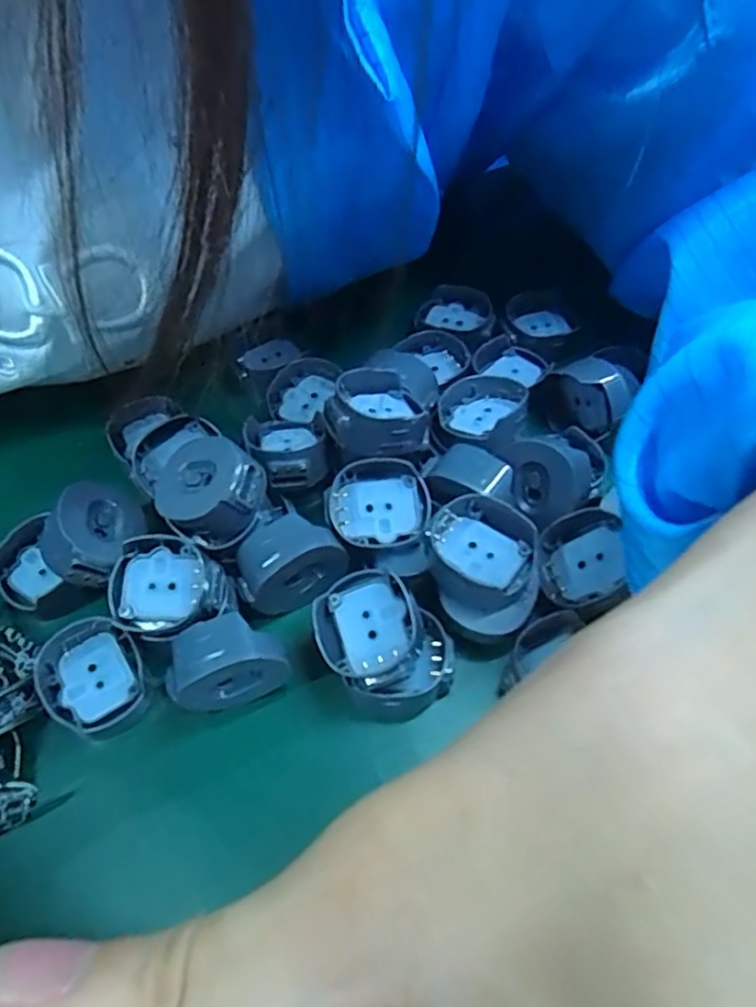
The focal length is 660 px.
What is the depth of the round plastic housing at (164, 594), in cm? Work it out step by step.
Opposite edges: (107, 591), (235, 591)
Actual size ≈ 3.4 cm
Size in pixels = 235 − 107 = 128 px
Depth = focal length × actual size ÷ size in pixels = 660 × 3.4 ÷ 128 = 17.5 cm
